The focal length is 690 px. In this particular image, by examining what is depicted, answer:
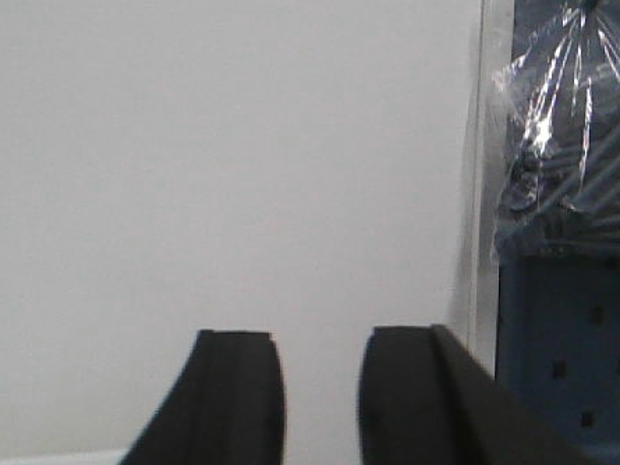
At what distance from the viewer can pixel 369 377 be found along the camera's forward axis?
0.10 meters

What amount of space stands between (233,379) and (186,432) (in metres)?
0.01

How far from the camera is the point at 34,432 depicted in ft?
2.22

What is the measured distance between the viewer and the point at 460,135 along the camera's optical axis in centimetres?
66.9

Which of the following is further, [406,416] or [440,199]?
[440,199]

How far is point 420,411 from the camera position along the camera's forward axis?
0.304 ft

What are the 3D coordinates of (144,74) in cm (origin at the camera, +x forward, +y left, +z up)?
(61.6, 14.8, 14.2)

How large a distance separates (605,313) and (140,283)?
1.508 ft

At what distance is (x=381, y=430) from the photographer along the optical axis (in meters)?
0.09

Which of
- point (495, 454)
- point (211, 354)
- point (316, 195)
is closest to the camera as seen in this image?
point (495, 454)

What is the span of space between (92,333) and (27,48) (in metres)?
0.27

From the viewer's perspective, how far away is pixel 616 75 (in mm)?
614

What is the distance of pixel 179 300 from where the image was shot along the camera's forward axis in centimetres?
66.6

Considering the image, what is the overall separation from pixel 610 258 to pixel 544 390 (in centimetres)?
15.0

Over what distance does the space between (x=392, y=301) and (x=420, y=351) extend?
1.961 ft

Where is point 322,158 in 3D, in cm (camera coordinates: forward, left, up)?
(65.5, -1.2, 7.1)

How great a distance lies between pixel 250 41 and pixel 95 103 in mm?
149

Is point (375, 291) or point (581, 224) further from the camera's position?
point (375, 291)

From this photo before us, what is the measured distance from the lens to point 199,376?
3.79 inches

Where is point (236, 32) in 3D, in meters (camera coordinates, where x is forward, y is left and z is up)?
(0.619, 0.066, 0.181)

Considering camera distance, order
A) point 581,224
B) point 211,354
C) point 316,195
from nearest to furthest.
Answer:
point 211,354
point 581,224
point 316,195

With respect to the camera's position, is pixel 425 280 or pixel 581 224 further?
pixel 425 280

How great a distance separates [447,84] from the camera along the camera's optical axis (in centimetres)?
65.6
